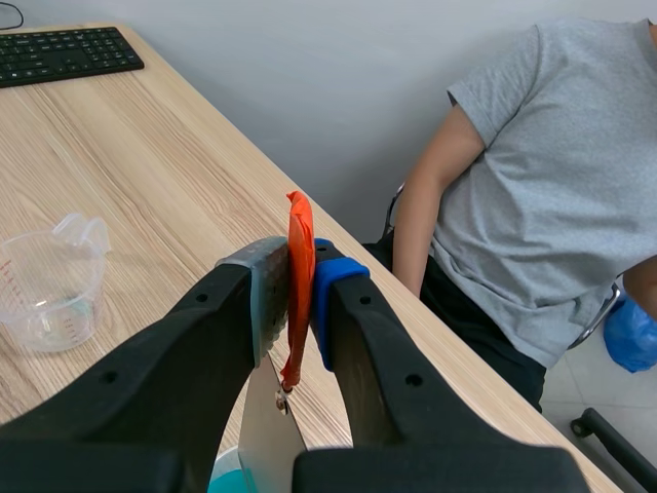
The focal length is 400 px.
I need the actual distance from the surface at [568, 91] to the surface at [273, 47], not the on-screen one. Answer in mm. roughly 553 millimeters
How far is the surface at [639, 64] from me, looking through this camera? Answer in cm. Looks like 62 centimeters.
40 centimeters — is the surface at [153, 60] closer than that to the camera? no
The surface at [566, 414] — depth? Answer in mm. I'd estimate 1382 millimeters.
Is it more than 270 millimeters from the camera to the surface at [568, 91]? yes
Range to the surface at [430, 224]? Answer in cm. The depth is 78 centimeters.
